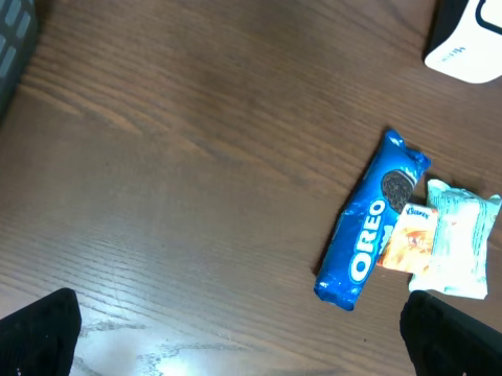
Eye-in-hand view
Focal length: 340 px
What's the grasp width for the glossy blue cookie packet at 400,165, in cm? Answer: 5.1
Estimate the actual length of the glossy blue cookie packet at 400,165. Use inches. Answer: 7.3
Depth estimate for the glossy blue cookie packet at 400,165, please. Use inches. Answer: 14.1
